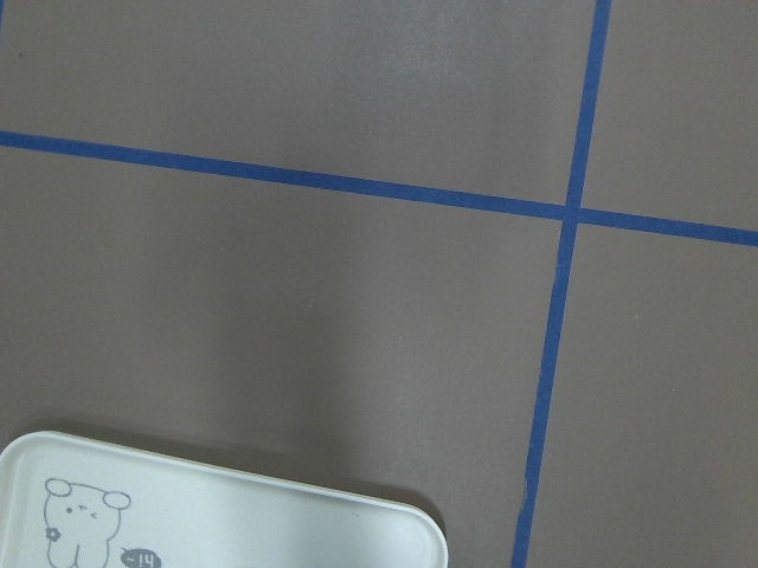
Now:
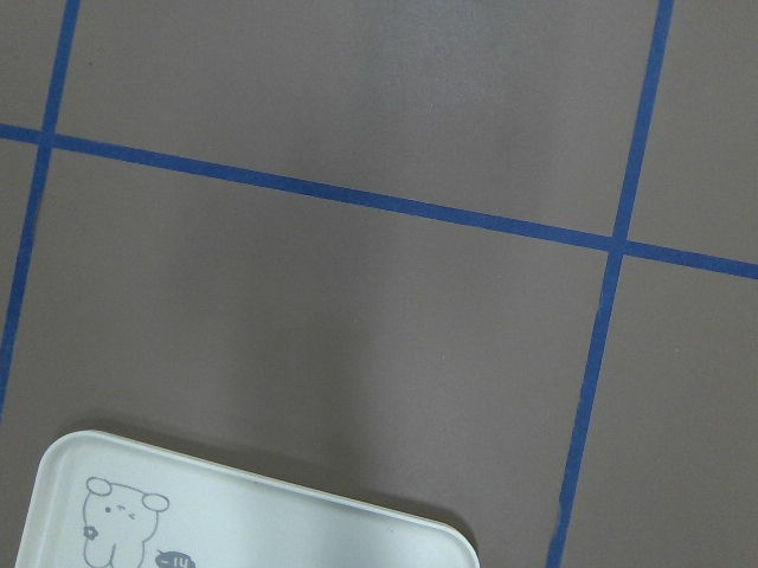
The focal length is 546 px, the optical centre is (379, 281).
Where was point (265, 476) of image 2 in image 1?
[228, 467]
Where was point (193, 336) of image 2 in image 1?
[145, 330]
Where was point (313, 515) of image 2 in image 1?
[278, 504]
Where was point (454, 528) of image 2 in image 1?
[420, 509]
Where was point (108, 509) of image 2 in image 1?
[69, 509]
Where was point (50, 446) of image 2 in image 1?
[5, 448]
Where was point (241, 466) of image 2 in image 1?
[202, 459]
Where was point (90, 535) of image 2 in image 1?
[53, 537]
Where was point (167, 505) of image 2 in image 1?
[129, 503]
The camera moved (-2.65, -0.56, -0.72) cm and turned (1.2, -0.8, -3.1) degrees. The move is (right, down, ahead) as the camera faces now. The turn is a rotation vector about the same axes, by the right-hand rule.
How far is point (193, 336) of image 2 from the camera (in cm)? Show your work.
Same point in image 1: (145, 330)
Lens distortion: small
Without the rotation = (145, 330) rotated by (-1.2, 0.8, 3.1) degrees = (151, 329)
Shift in x = 151 - 193 = -42 px
Pixels from centre = 151 - 379 = -228 px
Depth = (focal length * move right - pixels from centre * move ahead) / shift = (546 * (-2.65) - (-228) * (-0.72)) / (-42) = (-1446.9 - 164.16) / (-42) = -1611.06 / (-42) = 38.4 cm
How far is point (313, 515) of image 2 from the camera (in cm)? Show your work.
Same point in image 1: (278, 504)
Lens distortion: small
Without the rotation = (278, 504) rotated by (-1.2, 0.8, 3.1) degrees = (273, 511)
Shift in x = 273 - 313 = -40 px
Pixels from centre = 273 - 379 = -106 px
Depth = (focal length * move right - pixels from centre * move ahead) / shift = (546 * (-2.65) - (-106) * (-0.72)) / (-40) = (-1446.9 - 76.32) / (-40) = -1523.22 / (-40) = 38.1 cm
